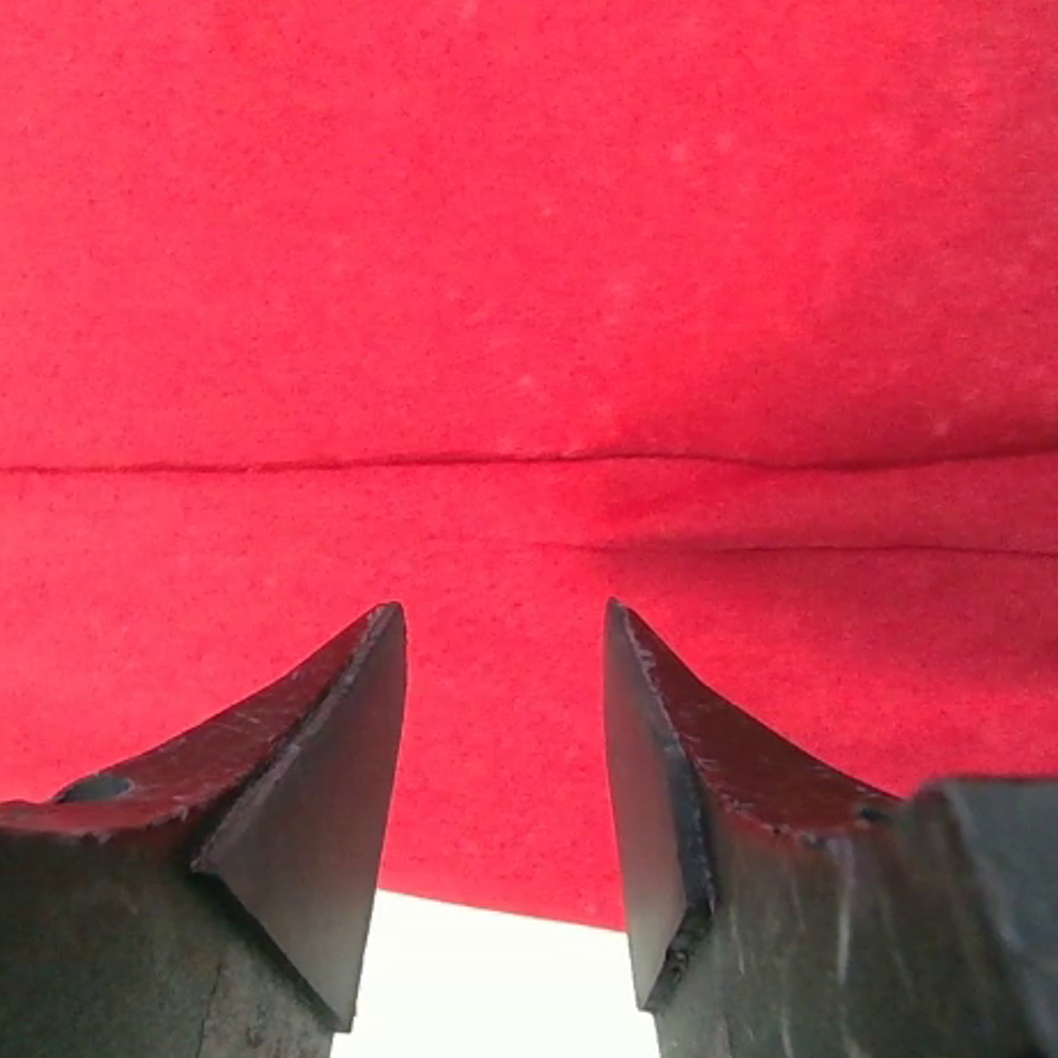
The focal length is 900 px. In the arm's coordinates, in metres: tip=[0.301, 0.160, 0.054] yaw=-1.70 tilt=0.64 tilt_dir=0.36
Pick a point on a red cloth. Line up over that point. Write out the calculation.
Red cloth: at (694, 258)
Going straight down, the gripper lands at: (577, 545)
Error right in the picture ≈ 0.022 m
Error up in the picture ≈ 0.057 m
Picture right, in the arm's axes = (cos(yaw), sin(yaw)) = (cos(-1.70), sin(-1.70)) = (-0.129, -0.992)
Picture up, in the arm's axes = (-sin(yaw), cos(yaw)) = (0.992, -0.129)
Move = error right × picture right + error up × picture up = 0.022 × (-0.129, -0.992) + 0.057 × (0.992, -0.129) = (0.054, -0.029) m
Goal = tip + move = (0.301, 0.160) + (0.054, -0.029) = (0.355, 0.131) m
Length of the move = √(0.054² + (-0.029)²) = 0.061 m
Lined up to begin with (within 0.02 m)? 0.061 ≥ 0.02, so no
